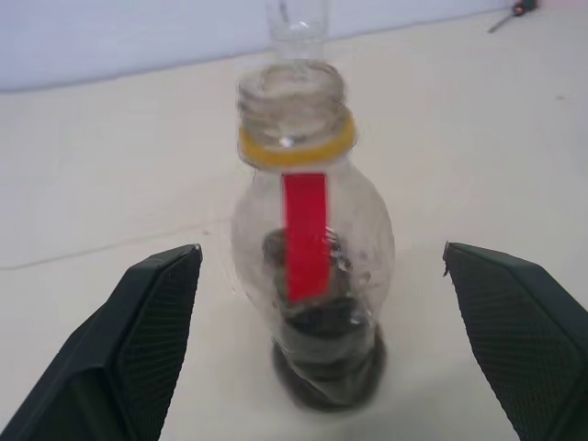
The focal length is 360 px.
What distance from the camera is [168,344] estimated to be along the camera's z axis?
0.248ft

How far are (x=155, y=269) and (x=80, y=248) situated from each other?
0.25 meters

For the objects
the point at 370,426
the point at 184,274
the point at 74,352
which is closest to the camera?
the point at 74,352

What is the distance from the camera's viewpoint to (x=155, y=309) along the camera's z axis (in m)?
0.07

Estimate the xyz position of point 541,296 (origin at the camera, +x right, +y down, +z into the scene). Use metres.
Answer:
(0.047, 0.014, 0.067)

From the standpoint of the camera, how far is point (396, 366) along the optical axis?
0.18 metres

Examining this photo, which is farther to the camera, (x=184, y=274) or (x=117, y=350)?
(x=184, y=274)

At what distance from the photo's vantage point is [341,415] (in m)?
0.18

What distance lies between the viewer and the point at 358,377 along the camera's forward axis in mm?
179

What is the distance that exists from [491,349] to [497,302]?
0.01 meters

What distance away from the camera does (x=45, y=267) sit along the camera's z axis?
271 mm

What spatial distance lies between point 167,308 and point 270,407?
0.13 meters

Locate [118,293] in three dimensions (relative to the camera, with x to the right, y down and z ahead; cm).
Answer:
(-3.4, 1.4, 7.1)

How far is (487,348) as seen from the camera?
8.2 centimetres

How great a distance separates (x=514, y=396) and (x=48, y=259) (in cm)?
31.0

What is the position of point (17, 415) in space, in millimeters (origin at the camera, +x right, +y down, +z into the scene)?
(-42, 29, 55)

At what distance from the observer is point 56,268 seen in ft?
0.88

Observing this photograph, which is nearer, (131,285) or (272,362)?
(131,285)

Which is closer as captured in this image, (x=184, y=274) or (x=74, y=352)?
(x=74, y=352)

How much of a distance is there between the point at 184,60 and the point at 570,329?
1.913 ft

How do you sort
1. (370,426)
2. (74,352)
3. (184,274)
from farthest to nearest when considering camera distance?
(370,426), (184,274), (74,352)

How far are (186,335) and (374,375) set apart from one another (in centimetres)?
13.0

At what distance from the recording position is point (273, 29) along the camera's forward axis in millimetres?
517
